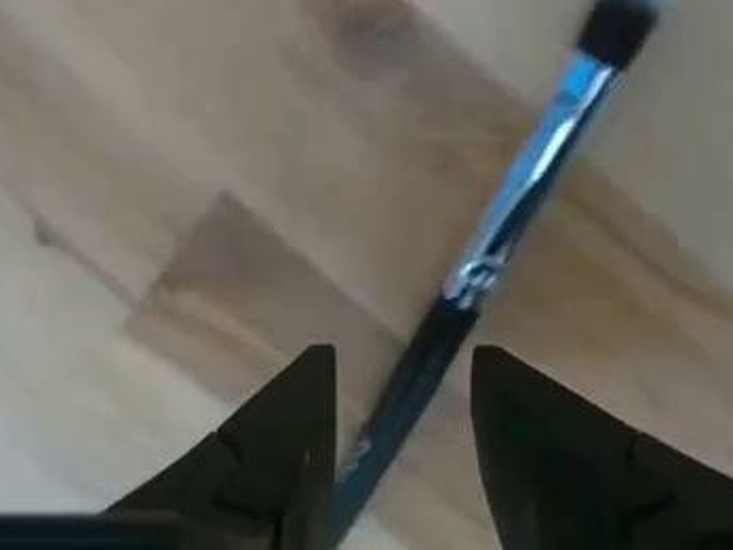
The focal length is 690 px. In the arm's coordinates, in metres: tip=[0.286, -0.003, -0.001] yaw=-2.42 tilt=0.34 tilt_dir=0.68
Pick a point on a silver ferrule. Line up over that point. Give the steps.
Silver ferrule: at (523, 211)
Going straight down, the gripper lands at: (424, 351)
Offset right in the picture ≈ 0.015 m
Offset up in the picture ≈ 0.026 m
Picture right, in the arm's axes = (cos(yaw), sin(yaw)) = (cos(-2.42), sin(-2.42)) = (-0.751, -0.661)
Picture up, in the arm's axes = (-sin(yaw), cos(yaw)) = (0.661, -0.751)
Move = offset right * picture right + offset up * picture up = 0.015 * (-0.751, -0.661) + 0.026 * (0.661, -0.751) = (0.006, -0.029) m
Target = tip + move = (0.286, -0.003) + (0.006, -0.029) = (0.292, -0.032) m
Length of the move = sqrt(0.006^2 + (-0.029)^2) = 0.030 m
Lined up to begin with (within 0.02 m)? 0.030 >= 0.02, so no
